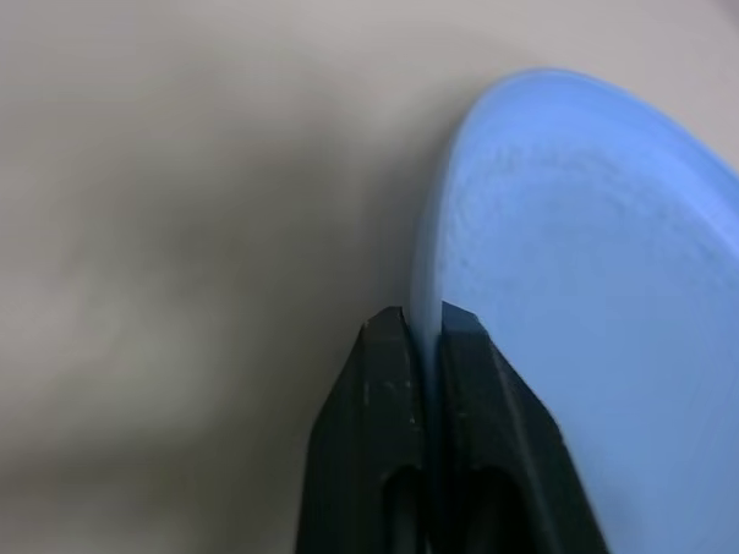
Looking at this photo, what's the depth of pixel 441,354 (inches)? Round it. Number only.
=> 3
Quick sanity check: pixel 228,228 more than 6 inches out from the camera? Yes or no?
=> No.
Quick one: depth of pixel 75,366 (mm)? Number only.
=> 86
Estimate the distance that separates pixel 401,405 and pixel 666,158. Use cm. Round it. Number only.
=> 18
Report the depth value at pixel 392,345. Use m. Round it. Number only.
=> 0.08
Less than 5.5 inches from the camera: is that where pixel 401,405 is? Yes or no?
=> Yes.
